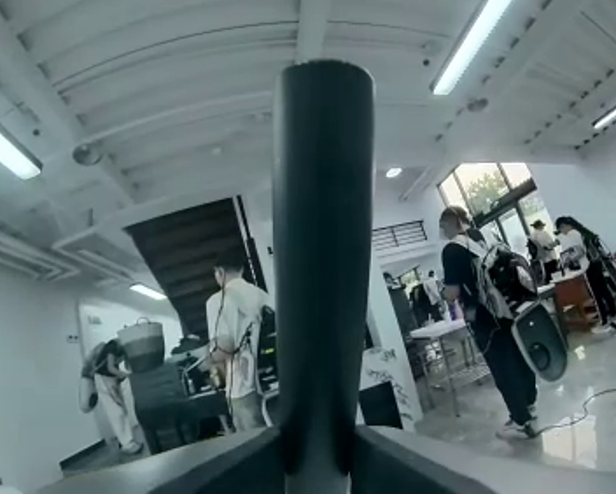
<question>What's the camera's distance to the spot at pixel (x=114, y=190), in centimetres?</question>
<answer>245.2 centimetres</answer>
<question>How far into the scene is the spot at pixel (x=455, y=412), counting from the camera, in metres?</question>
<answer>2.087 metres</answer>
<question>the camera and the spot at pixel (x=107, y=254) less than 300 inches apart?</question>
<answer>yes</answer>
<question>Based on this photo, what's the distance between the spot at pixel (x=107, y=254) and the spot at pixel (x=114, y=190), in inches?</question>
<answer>63.9 inches</answer>
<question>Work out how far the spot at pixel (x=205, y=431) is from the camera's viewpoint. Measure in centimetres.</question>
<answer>222.3 centimetres</answer>
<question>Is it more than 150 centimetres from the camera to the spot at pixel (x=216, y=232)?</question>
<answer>yes</answer>
